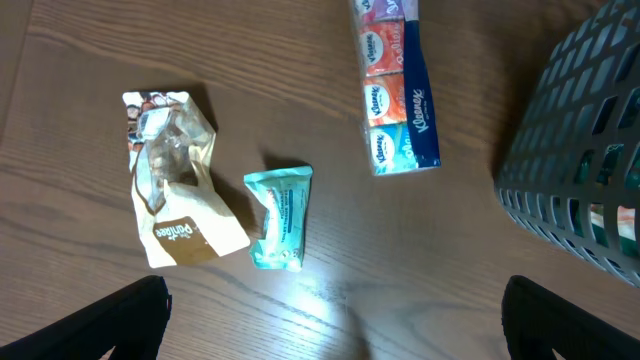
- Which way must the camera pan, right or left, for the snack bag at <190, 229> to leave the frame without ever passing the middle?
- right
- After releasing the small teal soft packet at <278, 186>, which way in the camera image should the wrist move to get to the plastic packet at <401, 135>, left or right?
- right
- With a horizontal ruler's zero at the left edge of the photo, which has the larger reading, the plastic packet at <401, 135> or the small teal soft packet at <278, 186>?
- the plastic packet
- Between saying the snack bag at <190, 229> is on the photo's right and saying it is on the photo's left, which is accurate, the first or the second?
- the second
